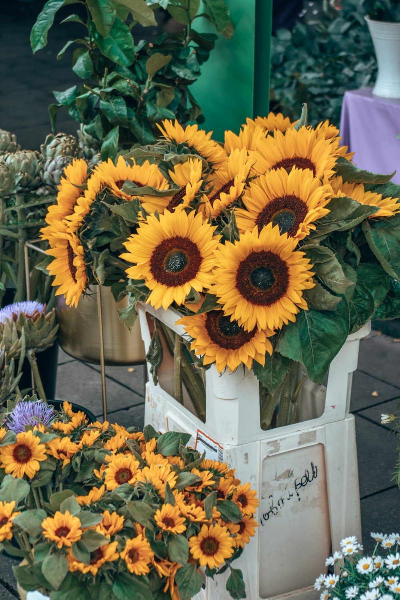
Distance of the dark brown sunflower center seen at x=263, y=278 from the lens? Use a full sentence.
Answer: The dark brown sunflower center seen at x=263, y=278 appears at a camera distance of 1.89 metres.
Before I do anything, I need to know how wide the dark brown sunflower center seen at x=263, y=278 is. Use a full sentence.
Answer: The real width of the dark brown sunflower center seen at x=263, y=278 is roughly 0.09 metres.
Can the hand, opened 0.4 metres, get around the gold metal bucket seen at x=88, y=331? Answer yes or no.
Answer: yes
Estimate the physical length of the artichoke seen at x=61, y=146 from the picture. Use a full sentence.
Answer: The physical length of the artichoke seen at x=61, y=146 comes to roughly 0.09 metres.
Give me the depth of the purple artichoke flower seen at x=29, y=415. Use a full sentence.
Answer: Seen from the camera, the purple artichoke flower seen at x=29, y=415 lies at a depth of 2.08 metres.
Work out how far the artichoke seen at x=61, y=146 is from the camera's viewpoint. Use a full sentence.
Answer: Along the camera's viewing axis, the artichoke seen at x=61, y=146 is 2.52 metres out.
